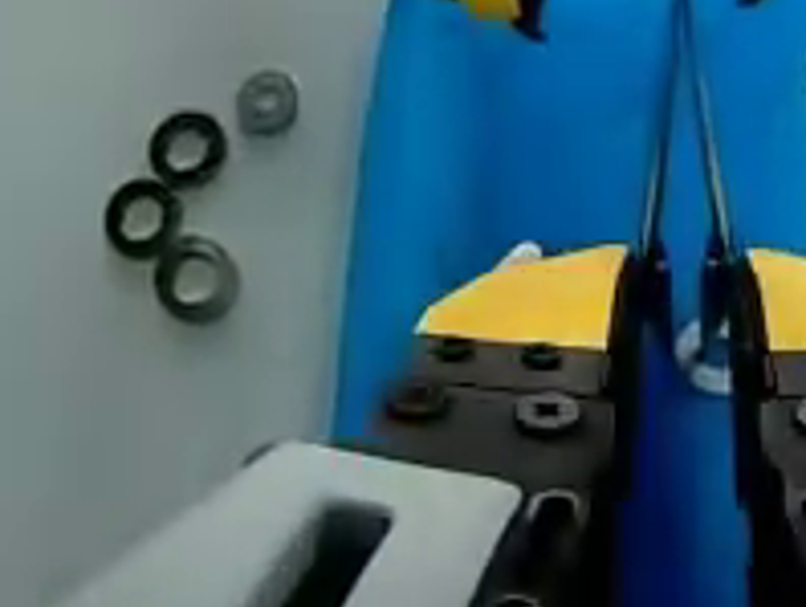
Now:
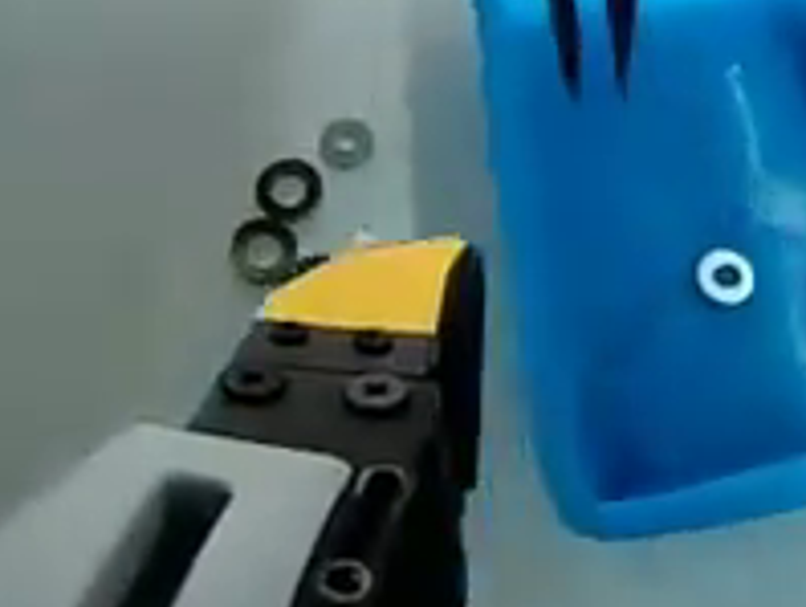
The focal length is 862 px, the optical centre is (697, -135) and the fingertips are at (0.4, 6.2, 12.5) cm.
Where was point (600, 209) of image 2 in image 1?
[595, 198]
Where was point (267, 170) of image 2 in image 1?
[165, 125]
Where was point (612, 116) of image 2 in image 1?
[635, 89]
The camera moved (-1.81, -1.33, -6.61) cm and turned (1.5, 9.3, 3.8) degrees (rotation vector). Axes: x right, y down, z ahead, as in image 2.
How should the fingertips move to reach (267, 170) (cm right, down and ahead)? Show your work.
In image 1: (165, 125)
Lens distortion: large, but it has little effect on this depth
Corrected for the turn = (165, 125) rotated by (-1.5, -9.3, -3.8) degrees = (-35, 229)
Shift in x = -35 - 267 = -302 px
Pixels from centre = -35 - 697 = -732 px
Depth = (focal length * move right - pixels from centre * move ahead) / shift = (862 * (-1.81) - (-732) * (-6.61)) / (-302) = (-1560.22 - 4838.52) / (-302) = -6398.74 / (-302) = 21.2 cm
Right of the camera ≈ -12.2 cm
Down from the camera ≈ 8.7 cm
From the fingertips = (right, down, depth) - fingertips = (-12.2, 8.7, 21.2) - (0.4, 6.2, 12.5) = (-12.6, 2.5, 8.7) cm
If I closed now, would that point be between the fingertips? no
